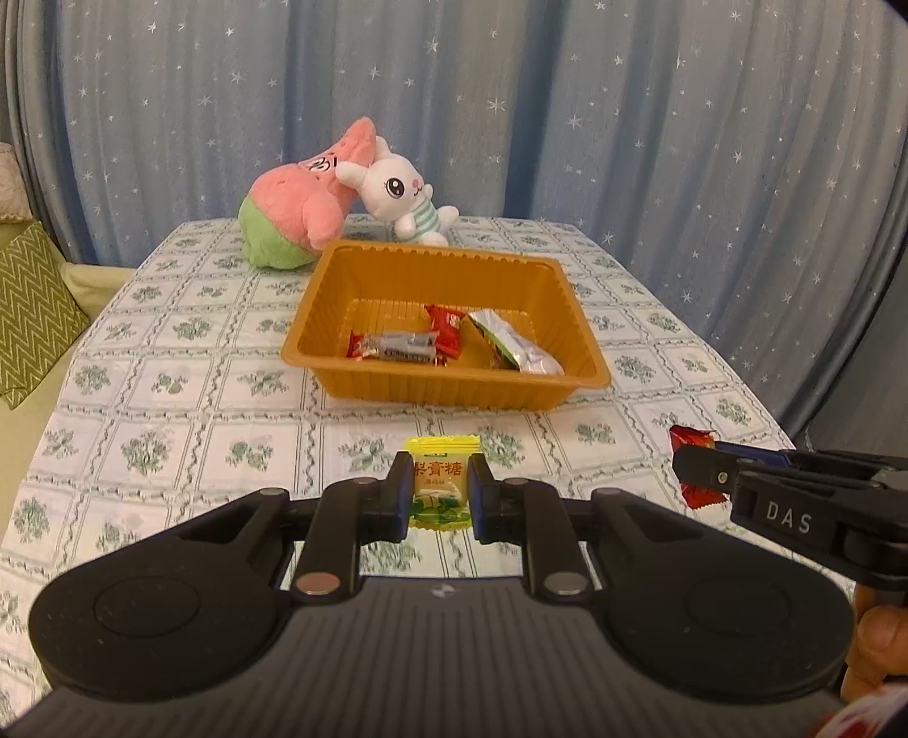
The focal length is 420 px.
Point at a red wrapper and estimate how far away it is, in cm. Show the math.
Pixel: (452, 318)
Endpoints: (440, 352), (444, 308)
Apparent size = sqrt((444 - 440)^2 + (352 - 308)^2) = 44 px
Physical size: about 4.7 cm
Depth = focal length * physical size / apparent size = 420 * 4.7 / 44 = 44.9 cm
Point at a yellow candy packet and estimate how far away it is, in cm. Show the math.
Pixel: (440, 457)
Endpoints: (442, 436), (444, 530)
Apparent size = sqrt((444 - 442)^2 + (530 - 436)^2) = 94 px
Physical size: about 3.4 cm
Depth = focal length * physical size / apparent size = 420 * 3.4 / 94 = 15.2 cm
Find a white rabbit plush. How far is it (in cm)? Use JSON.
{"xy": [395, 196], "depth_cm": 53.3}
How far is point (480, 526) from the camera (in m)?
0.095
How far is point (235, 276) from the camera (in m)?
0.515
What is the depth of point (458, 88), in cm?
66.2
